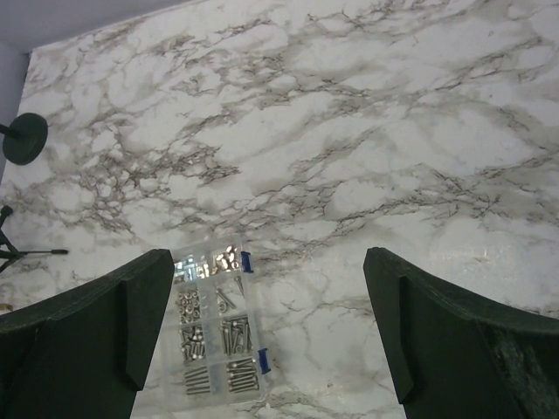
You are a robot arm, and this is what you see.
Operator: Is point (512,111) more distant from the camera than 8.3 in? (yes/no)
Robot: Yes
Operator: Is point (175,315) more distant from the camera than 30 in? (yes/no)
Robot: No
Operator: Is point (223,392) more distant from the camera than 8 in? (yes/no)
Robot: Yes
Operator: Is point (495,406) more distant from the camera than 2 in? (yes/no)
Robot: Yes
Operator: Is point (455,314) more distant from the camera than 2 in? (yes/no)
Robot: Yes
